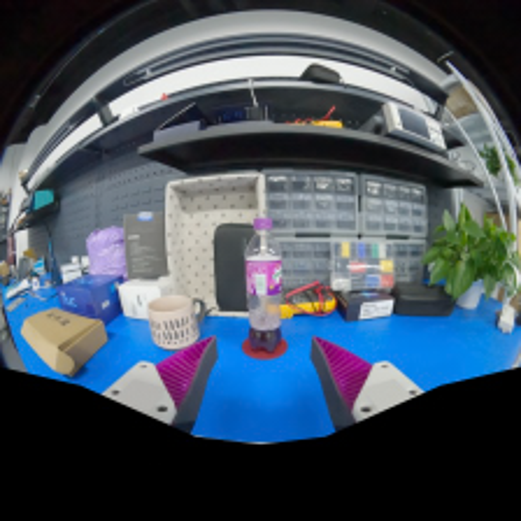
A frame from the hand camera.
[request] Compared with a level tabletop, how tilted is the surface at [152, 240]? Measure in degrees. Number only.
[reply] 88
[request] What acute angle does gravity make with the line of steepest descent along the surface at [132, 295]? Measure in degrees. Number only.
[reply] 4
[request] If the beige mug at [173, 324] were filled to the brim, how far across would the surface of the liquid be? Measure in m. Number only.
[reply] 0.087
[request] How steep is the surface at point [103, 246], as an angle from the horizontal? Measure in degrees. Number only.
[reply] 86
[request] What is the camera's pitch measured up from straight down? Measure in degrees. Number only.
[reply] 79
